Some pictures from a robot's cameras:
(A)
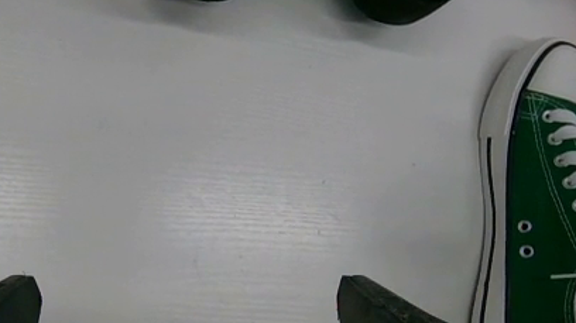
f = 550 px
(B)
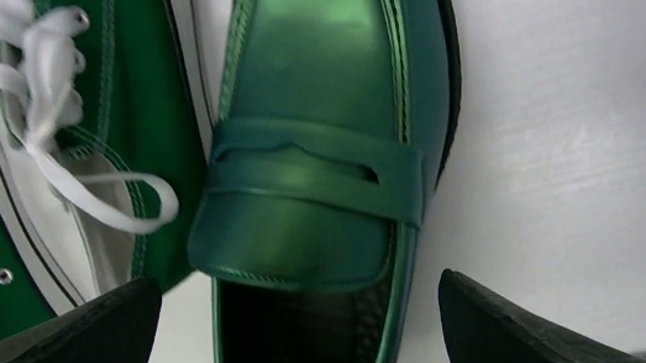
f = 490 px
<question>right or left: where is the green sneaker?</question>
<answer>left</answer>
